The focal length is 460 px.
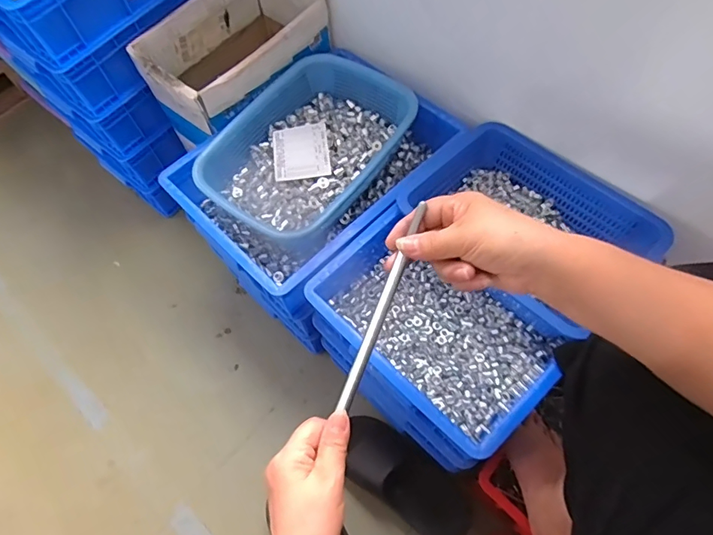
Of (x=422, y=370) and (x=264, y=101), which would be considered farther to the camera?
(x=264, y=101)

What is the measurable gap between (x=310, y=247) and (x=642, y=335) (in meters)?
0.481

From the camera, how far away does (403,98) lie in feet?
2.461

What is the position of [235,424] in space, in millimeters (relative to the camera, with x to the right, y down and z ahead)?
(-228, 293, 849)

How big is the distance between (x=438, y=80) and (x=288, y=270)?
16.57 inches

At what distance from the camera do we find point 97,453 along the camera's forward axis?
32.75 inches

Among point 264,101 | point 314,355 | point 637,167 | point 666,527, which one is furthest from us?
point 314,355

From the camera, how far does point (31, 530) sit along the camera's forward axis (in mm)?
767

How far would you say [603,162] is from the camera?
27.46 inches

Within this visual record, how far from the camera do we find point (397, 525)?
75.7 centimetres

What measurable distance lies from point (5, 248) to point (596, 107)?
121.4 cm

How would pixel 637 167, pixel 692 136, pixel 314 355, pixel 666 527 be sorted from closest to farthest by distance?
pixel 666 527
pixel 692 136
pixel 637 167
pixel 314 355

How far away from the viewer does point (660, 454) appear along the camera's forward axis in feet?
1.323

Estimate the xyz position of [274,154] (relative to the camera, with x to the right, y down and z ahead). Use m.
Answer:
(-0.138, -0.189, 0.758)

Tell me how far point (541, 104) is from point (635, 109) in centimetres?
12.9

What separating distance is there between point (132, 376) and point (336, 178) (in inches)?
22.61

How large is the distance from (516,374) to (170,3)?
83.4 cm

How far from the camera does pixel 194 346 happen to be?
920 millimetres

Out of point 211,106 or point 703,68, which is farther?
point 211,106

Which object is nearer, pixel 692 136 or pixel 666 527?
pixel 666 527

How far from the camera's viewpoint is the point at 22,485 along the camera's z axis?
0.810 metres

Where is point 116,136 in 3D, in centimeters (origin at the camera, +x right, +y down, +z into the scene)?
(-45.6, -24.9, 84.9)

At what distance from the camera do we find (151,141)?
0.907 metres
